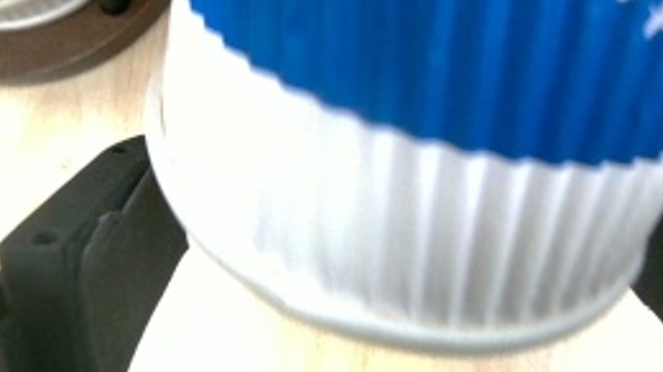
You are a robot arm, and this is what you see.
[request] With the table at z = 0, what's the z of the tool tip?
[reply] Roughly 51 millimeters.
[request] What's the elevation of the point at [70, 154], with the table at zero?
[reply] Roughly 0 millimeters.
